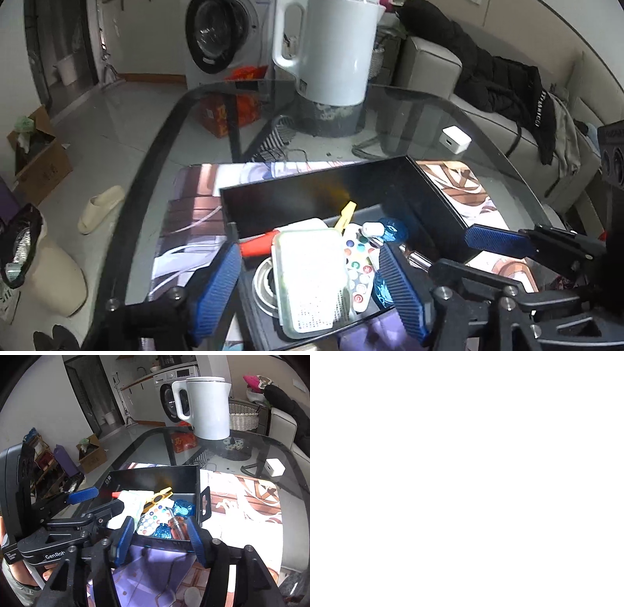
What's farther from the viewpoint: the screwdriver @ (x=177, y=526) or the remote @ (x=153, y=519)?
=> remote
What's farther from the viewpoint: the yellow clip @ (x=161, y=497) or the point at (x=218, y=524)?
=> yellow clip @ (x=161, y=497)
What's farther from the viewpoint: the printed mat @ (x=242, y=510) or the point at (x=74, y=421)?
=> point at (x=74, y=421)
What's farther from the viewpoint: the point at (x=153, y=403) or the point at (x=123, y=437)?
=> point at (x=123, y=437)
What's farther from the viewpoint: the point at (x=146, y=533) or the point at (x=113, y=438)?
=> point at (x=113, y=438)
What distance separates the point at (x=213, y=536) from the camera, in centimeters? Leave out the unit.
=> 16.6
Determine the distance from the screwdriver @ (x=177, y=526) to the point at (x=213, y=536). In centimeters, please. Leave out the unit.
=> 6.2
